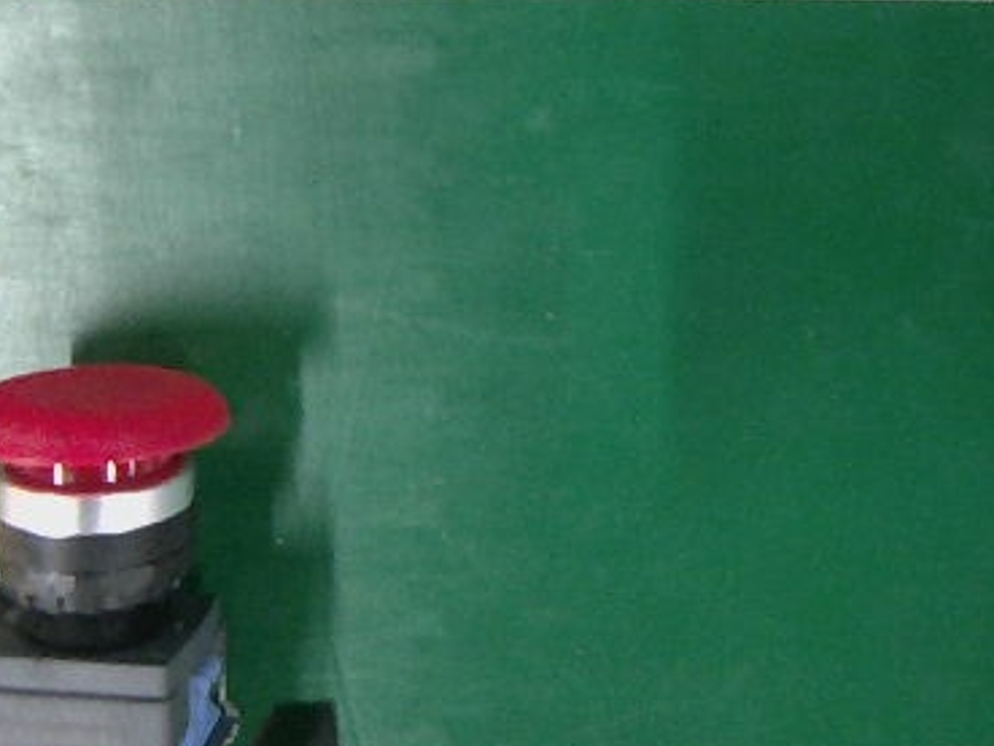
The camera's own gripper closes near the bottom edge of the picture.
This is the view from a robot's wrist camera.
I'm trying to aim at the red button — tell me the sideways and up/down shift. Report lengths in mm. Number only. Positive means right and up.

(-90, +33)

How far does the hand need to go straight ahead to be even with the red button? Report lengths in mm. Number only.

29

